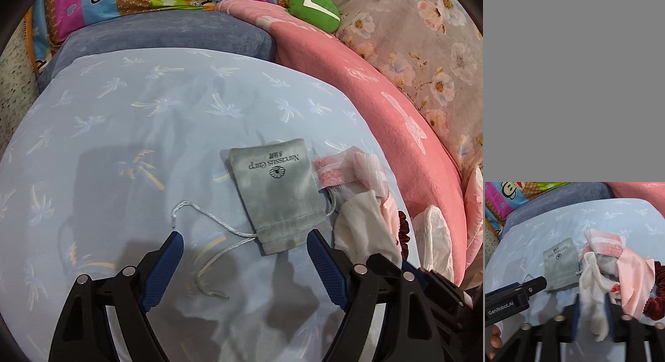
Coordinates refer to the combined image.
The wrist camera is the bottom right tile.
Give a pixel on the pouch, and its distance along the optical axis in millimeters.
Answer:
(560, 264), 199 millimeters

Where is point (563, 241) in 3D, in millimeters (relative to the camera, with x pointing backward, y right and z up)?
(-211, -23, 59)

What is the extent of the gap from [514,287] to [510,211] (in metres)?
0.92

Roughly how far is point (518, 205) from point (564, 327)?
3.161 ft

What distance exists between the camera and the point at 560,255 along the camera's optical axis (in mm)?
207

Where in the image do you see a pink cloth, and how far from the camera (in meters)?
(633, 275), 0.121 meters

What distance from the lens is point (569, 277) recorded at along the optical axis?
0.583 ft

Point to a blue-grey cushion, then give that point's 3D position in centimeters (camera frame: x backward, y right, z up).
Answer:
[560,198], at (-51.9, -9.9, 40.4)

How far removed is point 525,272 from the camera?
0.24 meters

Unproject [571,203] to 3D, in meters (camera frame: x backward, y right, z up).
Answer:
(-0.528, -0.035, 0.372)

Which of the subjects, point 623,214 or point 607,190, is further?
point 607,190

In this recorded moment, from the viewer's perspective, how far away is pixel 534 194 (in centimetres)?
69.7

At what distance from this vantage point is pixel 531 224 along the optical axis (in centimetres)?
38.8

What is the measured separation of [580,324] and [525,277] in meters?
0.16

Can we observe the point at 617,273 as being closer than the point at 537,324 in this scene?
Yes

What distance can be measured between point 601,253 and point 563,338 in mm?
102

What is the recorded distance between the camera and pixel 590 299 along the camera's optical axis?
0.12 metres

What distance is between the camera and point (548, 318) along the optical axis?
6.53 inches

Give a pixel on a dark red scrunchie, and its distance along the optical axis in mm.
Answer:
[661, 291], 111 mm

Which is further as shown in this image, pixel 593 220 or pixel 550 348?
pixel 593 220

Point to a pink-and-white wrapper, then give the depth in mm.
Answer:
(606, 243), 131 mm

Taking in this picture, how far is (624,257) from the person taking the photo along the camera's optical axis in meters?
0.13

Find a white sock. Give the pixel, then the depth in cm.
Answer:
(594, 293), 12.5 cm
